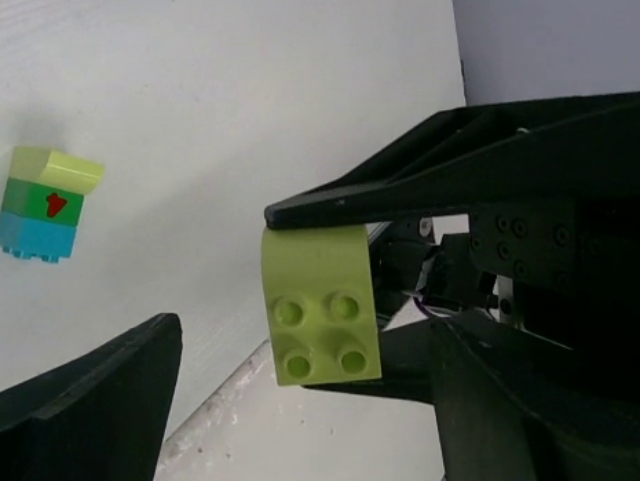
Prompt: Compute the depth of pixel (x=64, y=359) in camera coordinates.
Response: 35.0cm.

Prompt: Which one's further back, pixel (x=465, y=308) or pixel (x=66, y=407)?
Response: Pixel (x=465, y=308).

Prompt: farther from camera: pixel (x=59, y=321) than pixel (x=379, y=36)?
Response: No.

